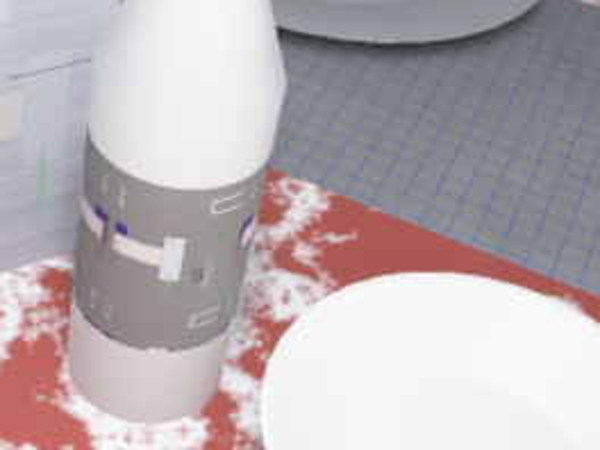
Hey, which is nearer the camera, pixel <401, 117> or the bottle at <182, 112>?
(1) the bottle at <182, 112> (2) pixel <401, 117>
1
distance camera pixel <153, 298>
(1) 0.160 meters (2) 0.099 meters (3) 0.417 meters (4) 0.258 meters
3
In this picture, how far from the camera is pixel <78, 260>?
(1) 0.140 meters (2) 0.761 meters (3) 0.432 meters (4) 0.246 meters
3
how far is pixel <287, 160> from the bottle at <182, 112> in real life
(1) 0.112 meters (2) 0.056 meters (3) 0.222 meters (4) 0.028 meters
3
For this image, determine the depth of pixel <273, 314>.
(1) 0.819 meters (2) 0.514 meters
2
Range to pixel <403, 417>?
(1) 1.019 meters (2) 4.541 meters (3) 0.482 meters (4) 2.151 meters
3
